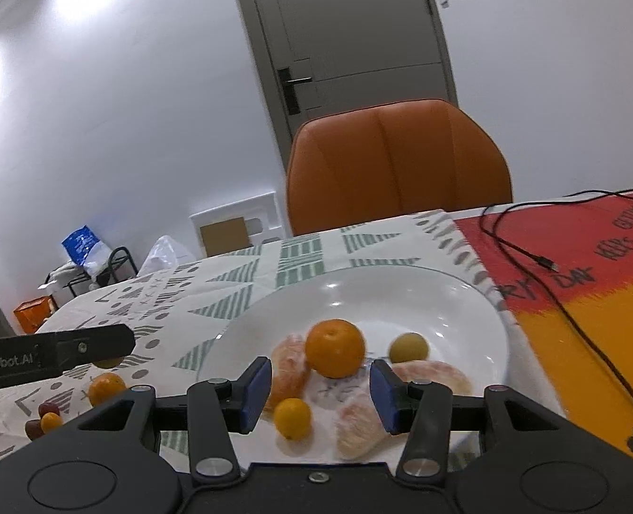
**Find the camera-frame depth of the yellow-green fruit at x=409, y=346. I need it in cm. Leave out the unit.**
21.7

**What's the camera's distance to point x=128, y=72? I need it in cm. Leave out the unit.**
141.5

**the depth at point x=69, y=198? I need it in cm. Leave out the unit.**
167.7

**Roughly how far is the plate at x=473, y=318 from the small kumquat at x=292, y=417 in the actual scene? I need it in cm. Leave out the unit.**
13.2

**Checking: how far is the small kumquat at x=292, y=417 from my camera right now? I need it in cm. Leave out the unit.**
18.8

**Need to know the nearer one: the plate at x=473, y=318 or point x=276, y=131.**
plate at x=473, y=318

